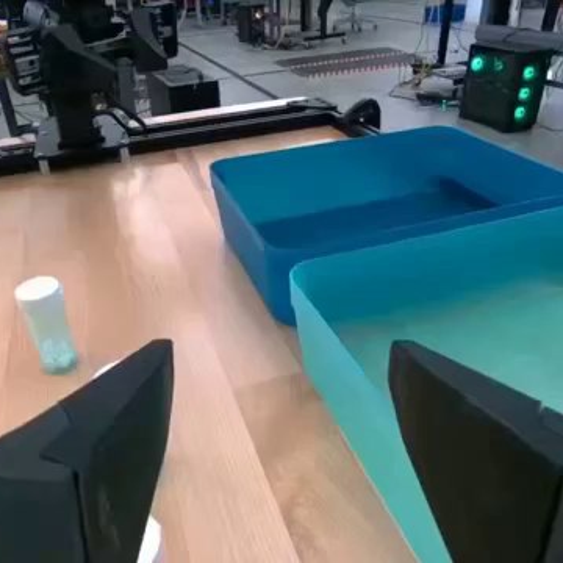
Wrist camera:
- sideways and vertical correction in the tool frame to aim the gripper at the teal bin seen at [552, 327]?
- 202 millimeters to the right and 94 millimeters down
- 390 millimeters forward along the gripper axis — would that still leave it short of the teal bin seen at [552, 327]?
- No
